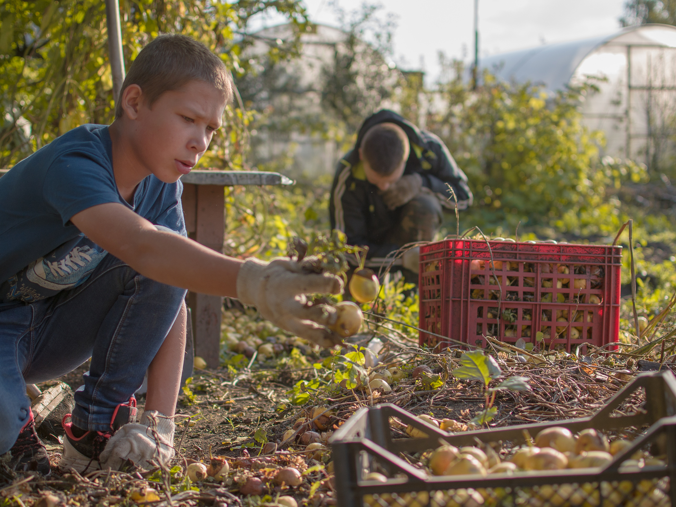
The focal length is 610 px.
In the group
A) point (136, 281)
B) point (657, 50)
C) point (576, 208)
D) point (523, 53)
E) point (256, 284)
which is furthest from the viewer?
point (523, 53)

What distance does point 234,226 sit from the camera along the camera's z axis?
384 centimetres

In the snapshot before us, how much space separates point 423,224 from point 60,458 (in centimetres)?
272

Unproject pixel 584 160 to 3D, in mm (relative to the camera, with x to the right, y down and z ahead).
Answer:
(2892, -1100, 7343)

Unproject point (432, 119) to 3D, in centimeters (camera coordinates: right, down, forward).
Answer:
(132, -189, 864)

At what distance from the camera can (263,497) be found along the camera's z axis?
131 centimetres

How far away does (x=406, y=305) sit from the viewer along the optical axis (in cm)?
340

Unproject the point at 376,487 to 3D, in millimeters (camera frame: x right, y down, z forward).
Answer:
(58, 354, 928)

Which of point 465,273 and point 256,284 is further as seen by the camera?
point 465,273

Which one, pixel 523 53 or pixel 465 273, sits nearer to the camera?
pixel 465 273

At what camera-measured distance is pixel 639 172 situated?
846cm

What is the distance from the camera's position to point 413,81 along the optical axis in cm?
906

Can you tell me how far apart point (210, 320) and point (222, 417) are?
64 centimetres

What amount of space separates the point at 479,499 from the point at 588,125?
1008 centimetres

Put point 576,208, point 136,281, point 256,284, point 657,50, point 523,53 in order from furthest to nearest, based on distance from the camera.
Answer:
point 523,53 > point 657,50 > point 576,208 > point 136,281 > point 256,284

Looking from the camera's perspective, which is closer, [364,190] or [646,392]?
[646,392]

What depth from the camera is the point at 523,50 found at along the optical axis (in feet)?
40.4

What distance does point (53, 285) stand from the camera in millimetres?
1563

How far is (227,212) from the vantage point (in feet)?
12.4

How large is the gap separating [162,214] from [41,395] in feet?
2.32

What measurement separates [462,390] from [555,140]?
615 cm

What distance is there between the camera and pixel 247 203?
155 inches

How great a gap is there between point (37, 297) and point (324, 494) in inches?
35.8
